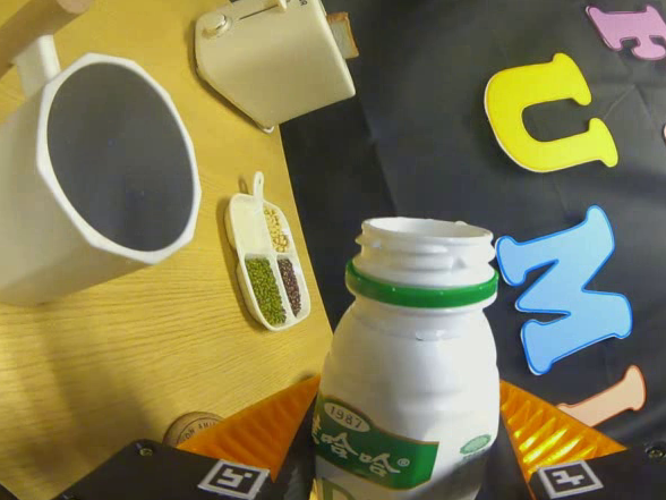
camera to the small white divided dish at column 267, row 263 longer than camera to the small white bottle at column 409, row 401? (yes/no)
yes
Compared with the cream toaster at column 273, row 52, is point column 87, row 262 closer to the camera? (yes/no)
yes
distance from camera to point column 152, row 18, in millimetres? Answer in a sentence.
Point column 152, row 18 has a depth from the camera of 287 mm.
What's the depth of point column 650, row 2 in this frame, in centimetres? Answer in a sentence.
In this image, the depth of point column 650, row 2 is roughly 58 cm.
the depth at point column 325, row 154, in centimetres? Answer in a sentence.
The depth of point column 325, row 154 is 75 cm.
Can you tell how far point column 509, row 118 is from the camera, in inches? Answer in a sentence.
From where the picture was taken, point column 509, row 118 is about 27 in away.
